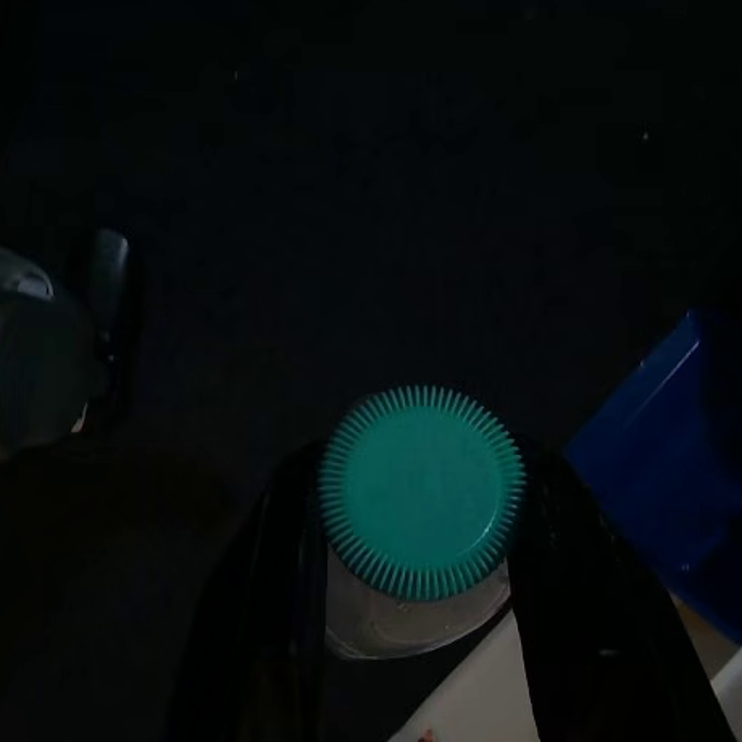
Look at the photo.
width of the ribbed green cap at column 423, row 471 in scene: 2.6cm
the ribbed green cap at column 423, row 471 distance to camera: 8.5cm
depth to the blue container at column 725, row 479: 62.9cm
